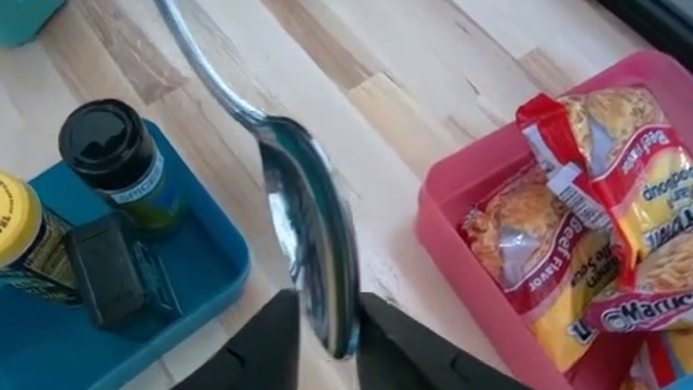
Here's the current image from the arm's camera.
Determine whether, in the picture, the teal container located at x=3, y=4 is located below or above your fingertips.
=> above
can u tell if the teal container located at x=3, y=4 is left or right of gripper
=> left
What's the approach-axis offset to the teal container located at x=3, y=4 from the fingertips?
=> 28.9cm
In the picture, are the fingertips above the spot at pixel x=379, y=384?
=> yes
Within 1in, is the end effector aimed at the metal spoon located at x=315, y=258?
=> yes
